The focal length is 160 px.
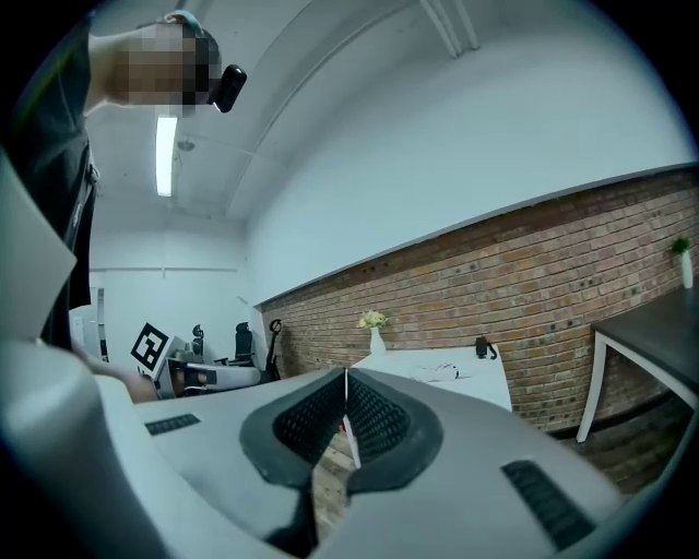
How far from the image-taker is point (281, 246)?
5.926 feet

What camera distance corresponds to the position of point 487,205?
0.620 meters

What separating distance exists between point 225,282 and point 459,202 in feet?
9.920

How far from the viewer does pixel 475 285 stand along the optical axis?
77.7 cm

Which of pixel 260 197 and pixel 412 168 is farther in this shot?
pixel 260 197

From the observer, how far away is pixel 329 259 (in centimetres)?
130.4

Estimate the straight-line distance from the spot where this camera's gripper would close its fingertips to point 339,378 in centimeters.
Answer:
1.2

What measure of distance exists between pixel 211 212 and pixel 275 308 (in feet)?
6.701

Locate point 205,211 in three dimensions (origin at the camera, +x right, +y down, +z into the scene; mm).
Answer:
(-2422, -1211, 2121)

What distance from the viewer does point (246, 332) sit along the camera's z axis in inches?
85.57

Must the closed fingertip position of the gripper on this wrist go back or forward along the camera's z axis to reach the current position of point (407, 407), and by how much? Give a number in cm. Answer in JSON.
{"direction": "back", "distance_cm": 4.6}

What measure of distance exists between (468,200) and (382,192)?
0.519m

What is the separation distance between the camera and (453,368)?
0.531 metres

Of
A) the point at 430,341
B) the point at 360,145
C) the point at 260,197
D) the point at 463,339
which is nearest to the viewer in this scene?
the point at 463,339

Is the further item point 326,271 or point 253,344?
point 253,344

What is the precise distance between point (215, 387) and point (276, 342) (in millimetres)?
2390

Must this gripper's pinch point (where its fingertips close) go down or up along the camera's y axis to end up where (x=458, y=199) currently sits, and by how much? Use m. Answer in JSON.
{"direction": "up", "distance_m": 0.488}

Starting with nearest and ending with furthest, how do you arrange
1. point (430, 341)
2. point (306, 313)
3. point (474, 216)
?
point (474, 216), point (430, 341), point (306, 313)

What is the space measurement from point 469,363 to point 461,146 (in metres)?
1.129

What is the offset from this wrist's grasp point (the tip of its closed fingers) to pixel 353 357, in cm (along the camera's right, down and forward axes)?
(3.7, 58.1, 122.2)

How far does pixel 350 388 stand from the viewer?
98 mm

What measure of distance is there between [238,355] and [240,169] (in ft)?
8.454

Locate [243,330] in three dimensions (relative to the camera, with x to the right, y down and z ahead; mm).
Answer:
(-1621, 719, 2200)

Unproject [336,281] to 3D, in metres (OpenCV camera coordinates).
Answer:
(-0.113, -0.016, 1.444)

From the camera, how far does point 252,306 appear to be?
2470 mm

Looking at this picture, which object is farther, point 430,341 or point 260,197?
point 260,197

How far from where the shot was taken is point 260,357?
2395 millimetres
